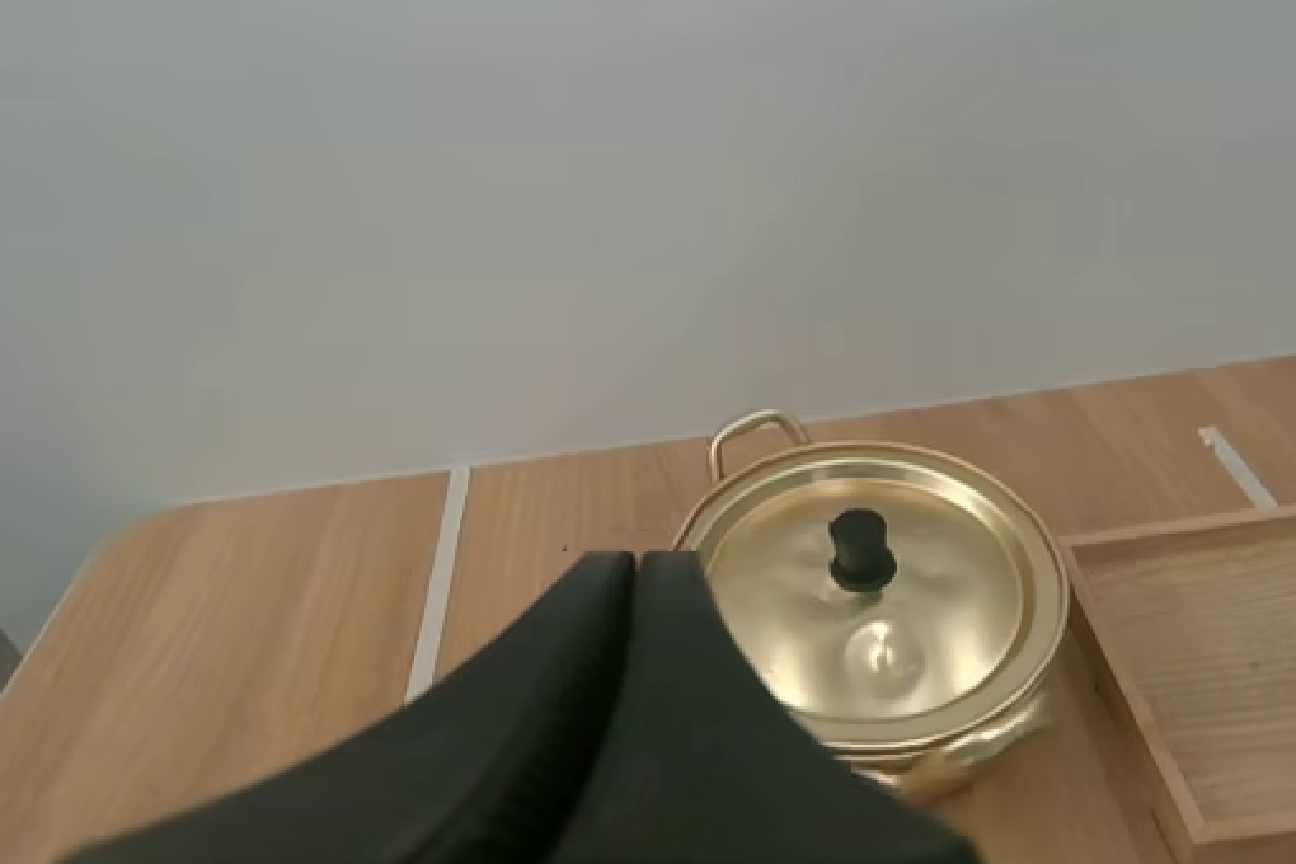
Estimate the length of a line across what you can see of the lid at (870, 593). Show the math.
Actual span: about 16.4 cm
Opposite edges: (686, 526), (1049, 659)
Span in the image = sqrt((1049 - 686)^2 + (659 - 526)^2) = 387 px
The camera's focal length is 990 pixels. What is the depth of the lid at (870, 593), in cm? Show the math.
Depth = focal length * actual span / span in the image = 990 * 16.4 / 387 = 42.0 cm
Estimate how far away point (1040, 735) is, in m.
0.425
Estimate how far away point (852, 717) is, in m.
0.363
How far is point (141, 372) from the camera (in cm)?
55.6
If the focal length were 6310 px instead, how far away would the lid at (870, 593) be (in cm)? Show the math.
Depth = focal length * actual span / span in the image = 6310 * 16.4 / 387 = 267.4 cm
